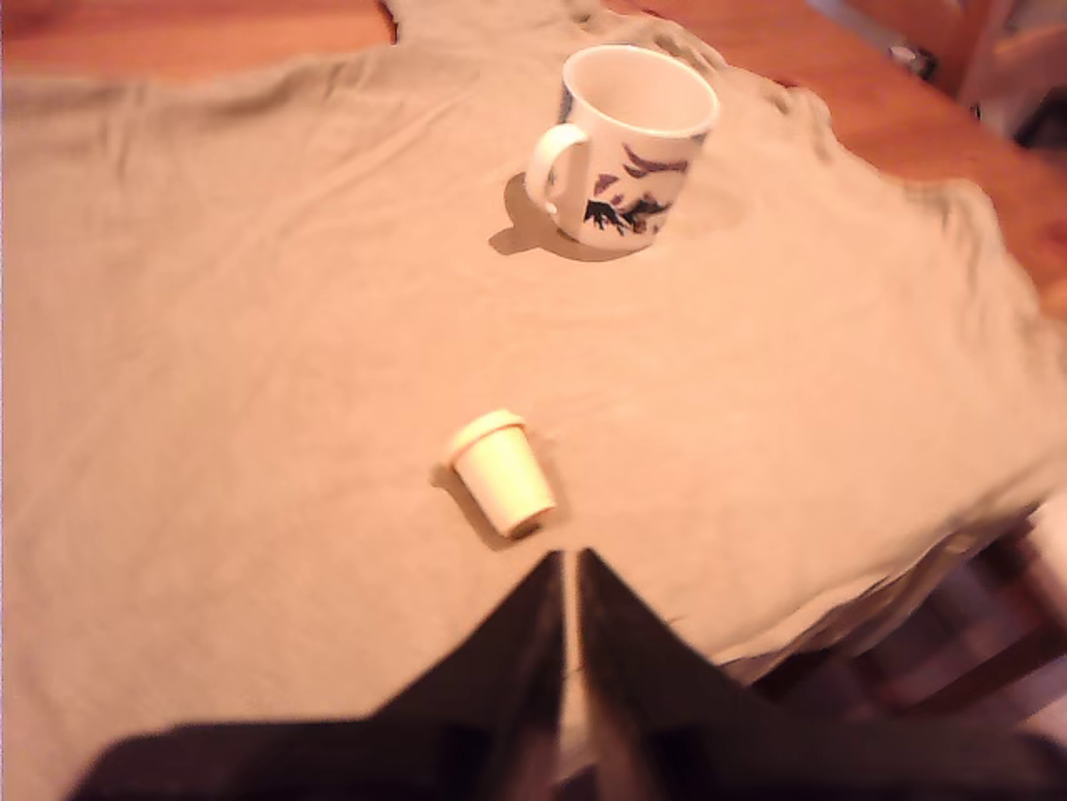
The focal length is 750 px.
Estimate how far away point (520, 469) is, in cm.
28.6
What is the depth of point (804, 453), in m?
0.354
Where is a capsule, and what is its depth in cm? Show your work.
Pixel: (502, 473)
Edges: (470, 424), (541, 519)
Size in pixels = √((541 - 470)² + (519 - 424)²) = 119 px
True size ≈ 4.5 cm
Depth = focal length · true size / size in pixels = 750 · 4.5 / 119 = 28.4 cm
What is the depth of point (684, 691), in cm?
8.1
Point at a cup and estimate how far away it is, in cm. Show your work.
Pixel: (624, 142)
Edges: (570, 236), (659, 53)
Size in pixels = √((659 - 570)² + (236 - 53)²) = 203 px
True size ≈ 10.8 cm
Depth = focal length · true size / size in pixels = 750 · 10.8 / 203 = 39.9 cm
